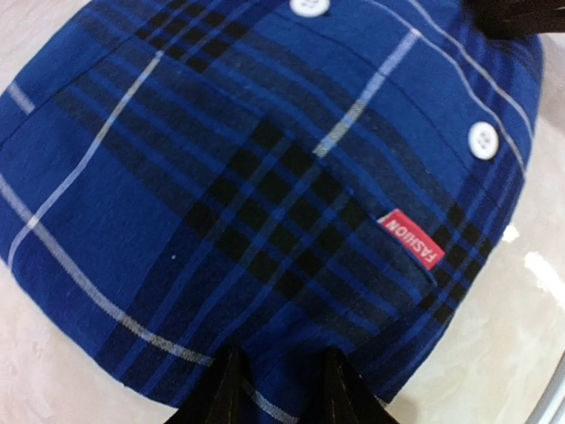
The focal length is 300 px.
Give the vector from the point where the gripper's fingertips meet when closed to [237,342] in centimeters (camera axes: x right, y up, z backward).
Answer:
(-1.5, 0.8, 0.0)

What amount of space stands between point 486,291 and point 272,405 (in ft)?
0.331

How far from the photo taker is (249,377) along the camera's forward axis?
89 millimetres

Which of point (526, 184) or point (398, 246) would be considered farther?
point (526, 184)

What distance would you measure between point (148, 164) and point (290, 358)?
3.30 inches

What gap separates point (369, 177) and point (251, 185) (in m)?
0.042

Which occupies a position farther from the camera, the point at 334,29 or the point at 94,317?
the point at 334,29

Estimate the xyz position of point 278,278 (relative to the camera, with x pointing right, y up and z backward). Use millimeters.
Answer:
(-1, -24, -97)

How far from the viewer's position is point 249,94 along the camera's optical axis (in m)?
0.110

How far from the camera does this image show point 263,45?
114 millimetres

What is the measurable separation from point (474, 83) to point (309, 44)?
0.258 feet

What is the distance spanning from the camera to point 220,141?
106 mm

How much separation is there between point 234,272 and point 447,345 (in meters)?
0.093

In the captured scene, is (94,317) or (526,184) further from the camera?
(526,184)

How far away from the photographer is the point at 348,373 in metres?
0.074

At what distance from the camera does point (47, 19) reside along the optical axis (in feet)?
0.496

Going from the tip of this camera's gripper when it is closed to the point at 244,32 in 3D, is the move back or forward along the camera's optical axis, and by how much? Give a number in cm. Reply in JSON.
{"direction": "forward", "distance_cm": 2.3}

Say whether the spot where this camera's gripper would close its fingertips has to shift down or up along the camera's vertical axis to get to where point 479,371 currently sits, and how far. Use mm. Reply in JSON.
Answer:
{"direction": "down", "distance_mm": 20}

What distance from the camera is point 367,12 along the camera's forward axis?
115 mm

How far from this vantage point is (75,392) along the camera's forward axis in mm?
98

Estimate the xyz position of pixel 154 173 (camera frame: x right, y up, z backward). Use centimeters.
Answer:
(-4.6, 1.2, -10.2)

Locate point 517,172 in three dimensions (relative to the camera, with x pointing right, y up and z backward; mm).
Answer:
(109, 16, -108)

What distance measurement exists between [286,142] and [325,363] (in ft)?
0.251

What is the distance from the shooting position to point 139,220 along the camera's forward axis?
0.099m

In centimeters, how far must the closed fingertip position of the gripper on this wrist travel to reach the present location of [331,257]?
4.0
